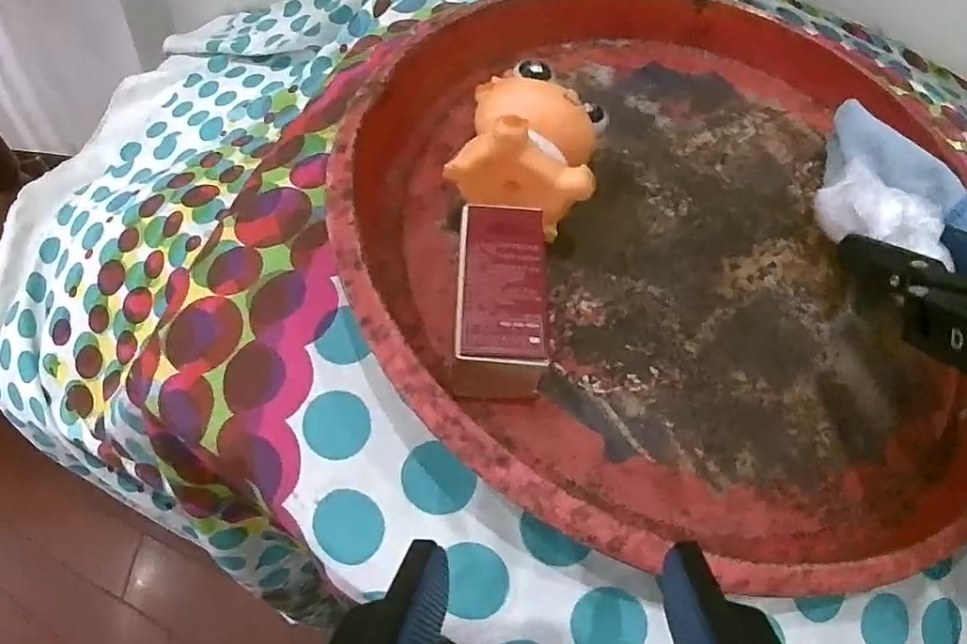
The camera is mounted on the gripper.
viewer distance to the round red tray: 20.5 centimeters.
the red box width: 2.8 centimeters.
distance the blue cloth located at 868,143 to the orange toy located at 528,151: 17.8 centimeters.
